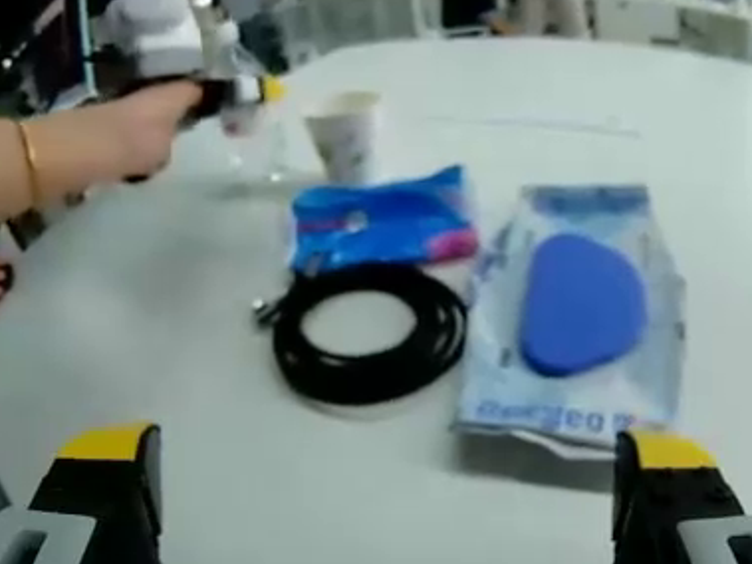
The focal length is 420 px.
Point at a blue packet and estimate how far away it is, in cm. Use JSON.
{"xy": [383, 221], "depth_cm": 30.8}
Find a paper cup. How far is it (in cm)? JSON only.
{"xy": [346, 134], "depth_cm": 34.0}
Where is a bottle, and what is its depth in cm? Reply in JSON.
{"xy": [245, 104], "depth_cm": 33.1}
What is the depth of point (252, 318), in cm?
27.2
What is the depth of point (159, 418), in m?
0.21
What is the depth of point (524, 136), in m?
0.43
